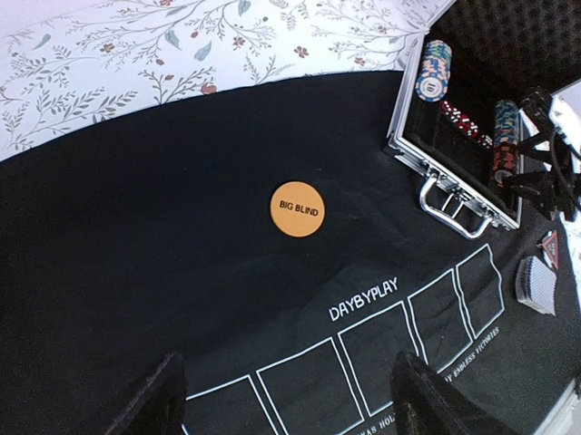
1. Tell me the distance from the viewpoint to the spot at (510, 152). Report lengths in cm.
32.1 centimeters
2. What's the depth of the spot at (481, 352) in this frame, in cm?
28.8 centimeters
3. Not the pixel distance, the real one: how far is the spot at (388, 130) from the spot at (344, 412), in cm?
28.5 centimeters
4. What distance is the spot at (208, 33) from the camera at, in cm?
28.8 centimeters
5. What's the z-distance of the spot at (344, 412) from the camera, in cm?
23.6 centimeters
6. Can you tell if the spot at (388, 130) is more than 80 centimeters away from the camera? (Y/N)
N
